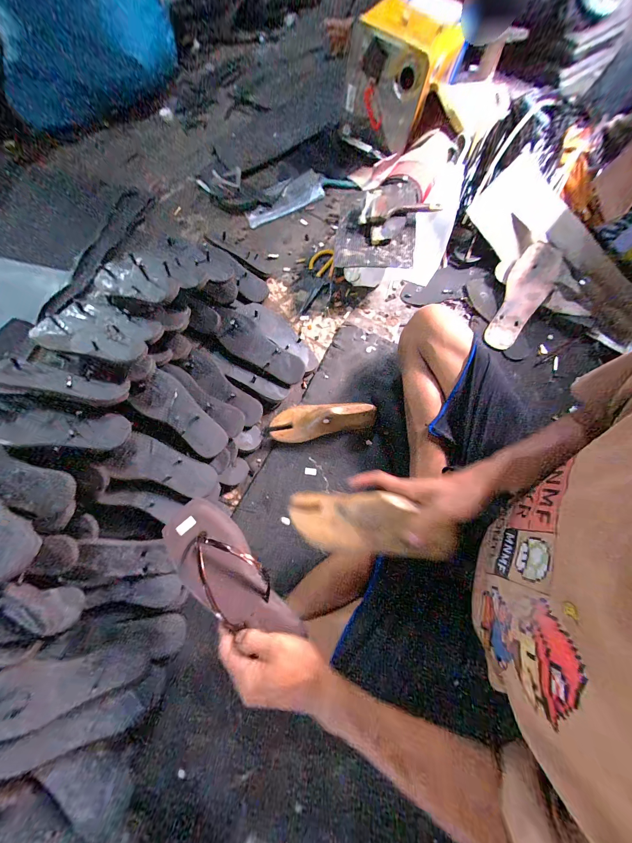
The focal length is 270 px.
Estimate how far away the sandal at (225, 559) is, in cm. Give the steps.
Opposite edges: (192, 499), (281, 633)
Actual size ≈ 21.1 cm
Apparent size = sqrt((281 - 192)^2 + (633 - 499)^2) = 161 px
Depth = focal length * actual size / apparent size = 270 * 21.1 / 161 = 35.4 cm
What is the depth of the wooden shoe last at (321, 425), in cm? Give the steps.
Opposite edges: (268, 425), (375, 421)
Actual size ≈ 22.4 cm
Apparent size = sqrt((375 - 268)^2 + (425 - 421)^2) = 107 px
Depth = focal length * actual size / apparent size = 270 * 22.4 / 107 = 56.5 cm
